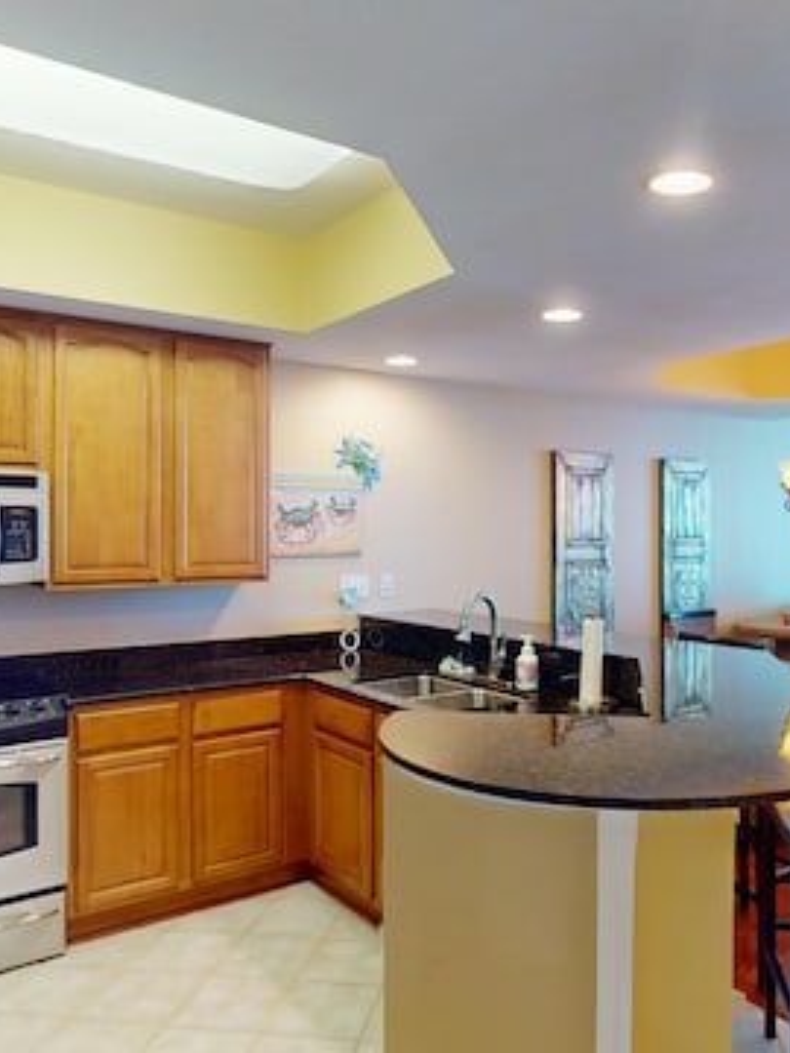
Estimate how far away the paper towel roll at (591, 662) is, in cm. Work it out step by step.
Edges: (593, 616), (591, 709)
Real size ≈ 26.9 cm
Apparent size = √((593 − 591)² + (709 − 616)²) = 93 px
Focal length ≈ 860 px
Distance = focal length × real size / apparent size = 860 × 26.9 / 93 = 248.8 cm
